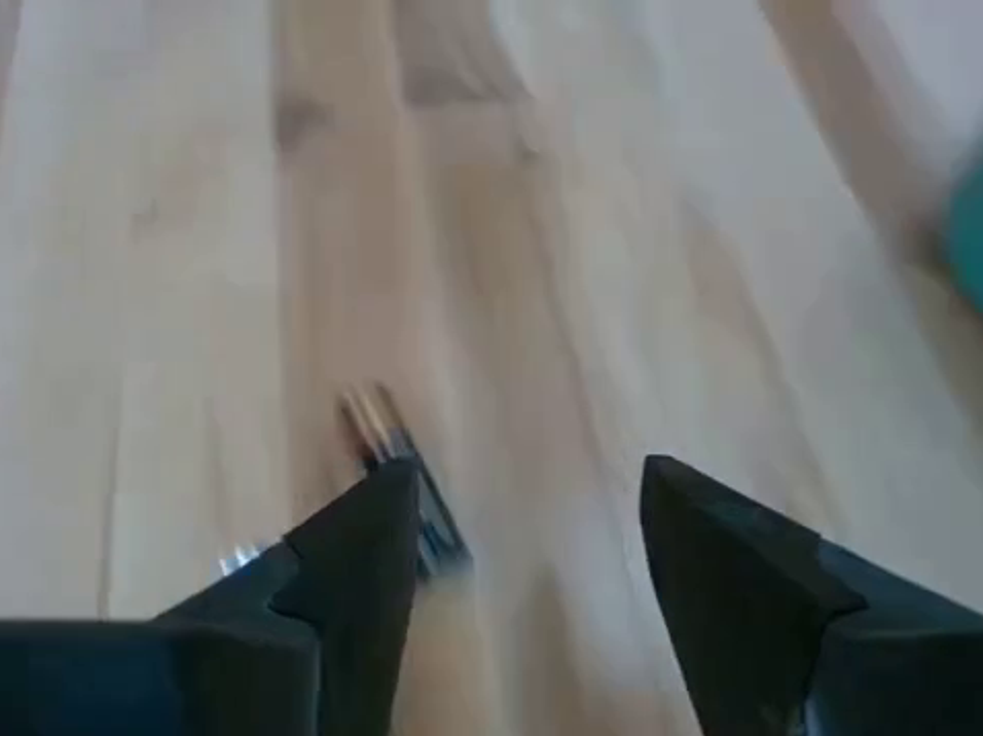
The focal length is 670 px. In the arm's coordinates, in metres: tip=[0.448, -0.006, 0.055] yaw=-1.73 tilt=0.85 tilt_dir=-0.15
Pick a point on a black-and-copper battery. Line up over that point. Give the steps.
Black-and-copper battery: at (377, 432)
Spot straight below the gripper: (513, 565)
Offset right in the picture: about -0.034 m
Offset up in the picture: about 0.033 m
Picture right, in the arm's axes = (cos(yaw), sin(yaw)) = (cos(-1.73), sin(-1.73)) = (-0.159, -0.987)
Picture up, in the arm's axes = (-sin(yaw), cos(yaw)) = (0.987, -0.159)
Move = offset right * picture right + offset up * picture up = -0.034 * (-0.159, -0.987) + 0.033 * (0.987, -0.159) = (0.038, 0.028) m
Goal = tip + move = (0.448, -0.006) + (0.038, 0.028) = (0.486, 0.022) m
Length of the move = sqrt(0.038^2 + 0.028^2) = 0.047 m
Lined up before the move (within 0.02 m)? 0.047 >= 0.02, so no
